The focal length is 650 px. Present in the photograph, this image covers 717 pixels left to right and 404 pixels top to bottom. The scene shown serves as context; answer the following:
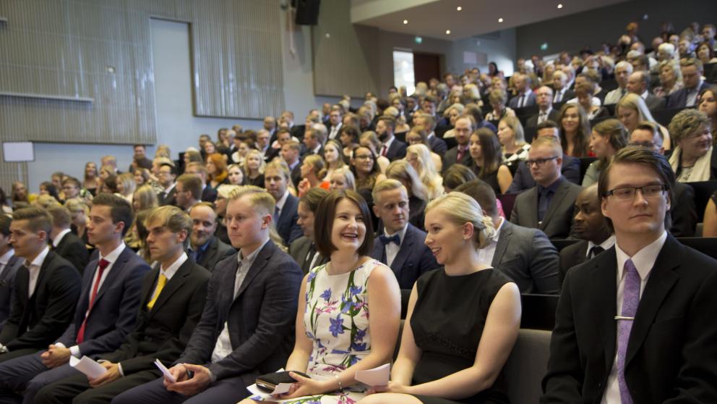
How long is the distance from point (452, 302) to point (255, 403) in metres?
0.86

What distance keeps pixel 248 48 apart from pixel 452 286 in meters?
12.9

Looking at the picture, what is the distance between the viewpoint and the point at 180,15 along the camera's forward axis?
13203 mm

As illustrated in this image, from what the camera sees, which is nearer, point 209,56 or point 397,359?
point 397,359

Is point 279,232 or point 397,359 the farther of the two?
point 279,232

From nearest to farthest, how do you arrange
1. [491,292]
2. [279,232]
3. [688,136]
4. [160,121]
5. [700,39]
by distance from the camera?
1. [491,292]
2. [688,136]
3. [279,232]
4. [700,39]
5. [160,121]

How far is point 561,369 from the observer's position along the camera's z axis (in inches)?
74.6

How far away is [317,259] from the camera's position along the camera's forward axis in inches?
141

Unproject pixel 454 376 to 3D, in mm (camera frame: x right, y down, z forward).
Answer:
(309, 564, 2090)

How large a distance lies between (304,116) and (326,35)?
210 cm

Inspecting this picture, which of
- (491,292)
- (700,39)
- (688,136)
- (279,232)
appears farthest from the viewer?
(700,39)

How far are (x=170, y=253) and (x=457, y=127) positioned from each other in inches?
131

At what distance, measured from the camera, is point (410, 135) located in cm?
632

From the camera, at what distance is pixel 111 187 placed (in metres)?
7.26

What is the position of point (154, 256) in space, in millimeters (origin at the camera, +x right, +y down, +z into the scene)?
(-1074, 287, 3400)

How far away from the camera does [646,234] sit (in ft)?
5.73

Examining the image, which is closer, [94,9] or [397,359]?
[397,359]

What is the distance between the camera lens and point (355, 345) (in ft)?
8.34

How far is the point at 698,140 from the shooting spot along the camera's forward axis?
12.2ft

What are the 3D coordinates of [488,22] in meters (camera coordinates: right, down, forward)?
(3.30, -4.55, 16.44)

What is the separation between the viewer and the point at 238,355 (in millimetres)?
2854

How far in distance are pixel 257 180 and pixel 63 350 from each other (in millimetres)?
3628

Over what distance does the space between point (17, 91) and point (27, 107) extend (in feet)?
1.03
